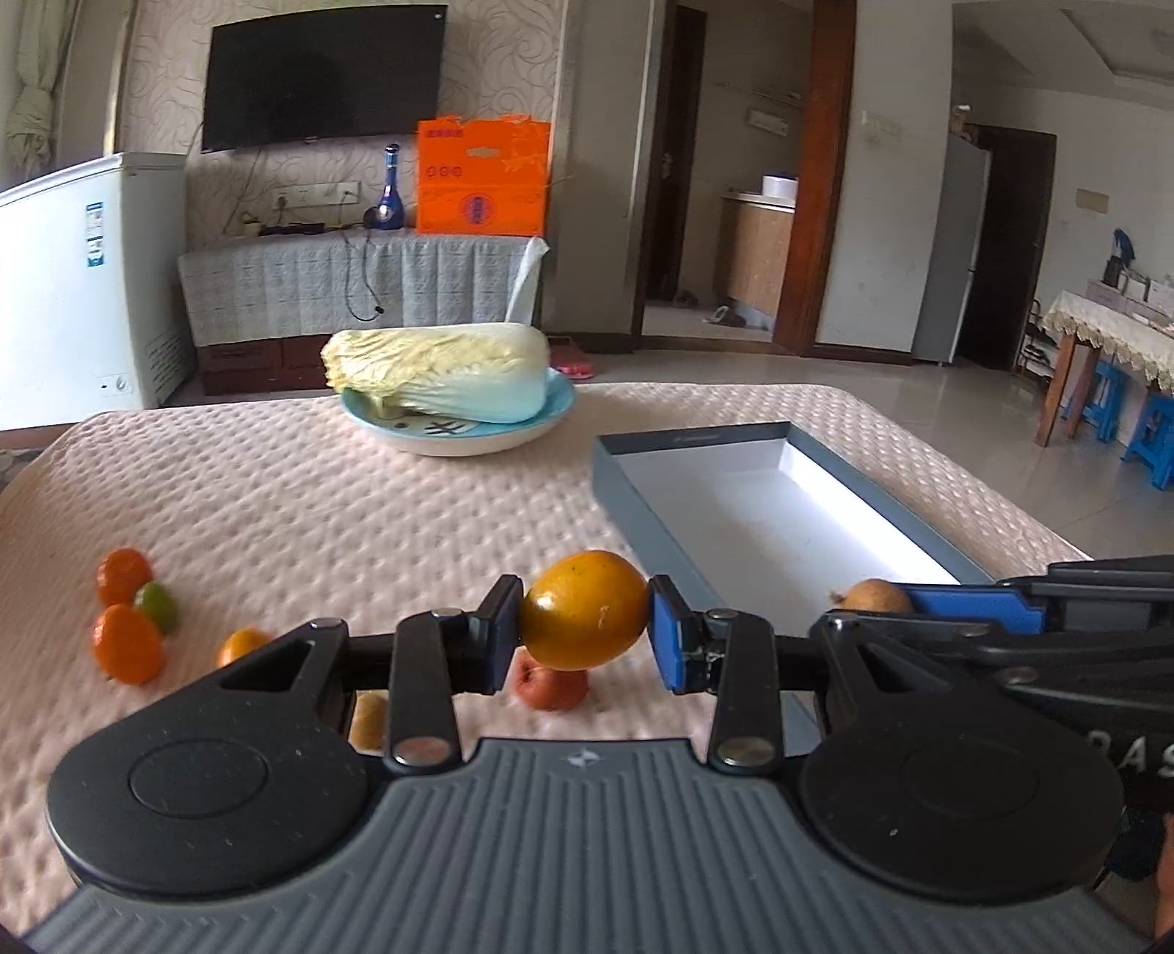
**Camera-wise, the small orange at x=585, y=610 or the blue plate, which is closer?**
small orange

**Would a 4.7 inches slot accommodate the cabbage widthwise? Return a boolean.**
true

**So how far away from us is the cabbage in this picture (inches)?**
16.9

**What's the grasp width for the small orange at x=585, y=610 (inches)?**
1.4

